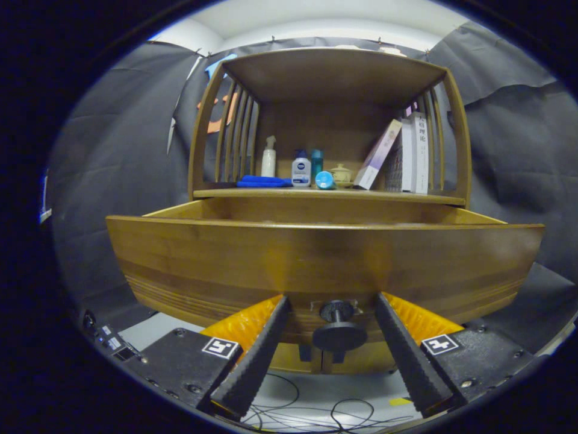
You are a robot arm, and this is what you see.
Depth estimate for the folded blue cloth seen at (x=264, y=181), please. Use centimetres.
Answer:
Roughly 52.7 centimetres from the viewpoint.
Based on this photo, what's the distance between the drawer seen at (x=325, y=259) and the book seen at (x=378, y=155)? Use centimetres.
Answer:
41.3 centimetres
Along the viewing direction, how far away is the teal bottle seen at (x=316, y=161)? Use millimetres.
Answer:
597 millimetres or so.
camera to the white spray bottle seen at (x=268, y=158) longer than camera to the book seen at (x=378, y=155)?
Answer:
Yes
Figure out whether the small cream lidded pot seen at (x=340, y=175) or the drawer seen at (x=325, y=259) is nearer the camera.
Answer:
The drawer, by the look of it.
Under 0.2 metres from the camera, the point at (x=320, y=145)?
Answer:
No
